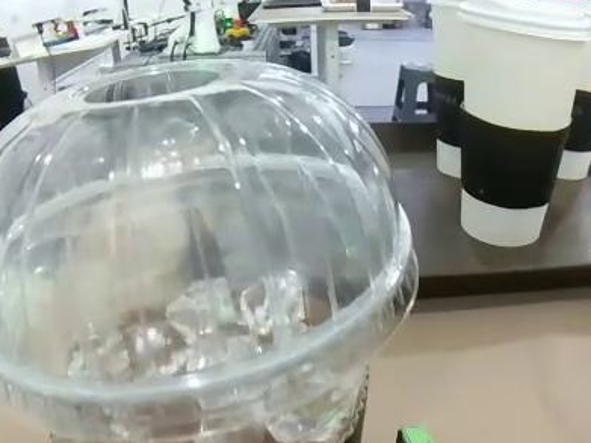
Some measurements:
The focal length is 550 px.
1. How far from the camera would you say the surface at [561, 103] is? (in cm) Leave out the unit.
31.4
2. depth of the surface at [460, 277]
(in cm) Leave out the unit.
31.6
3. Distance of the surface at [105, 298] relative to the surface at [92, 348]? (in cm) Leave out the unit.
0.7
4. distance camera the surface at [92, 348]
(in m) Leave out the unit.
0.074
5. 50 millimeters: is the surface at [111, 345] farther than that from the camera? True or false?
true
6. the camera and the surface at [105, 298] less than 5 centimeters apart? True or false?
false
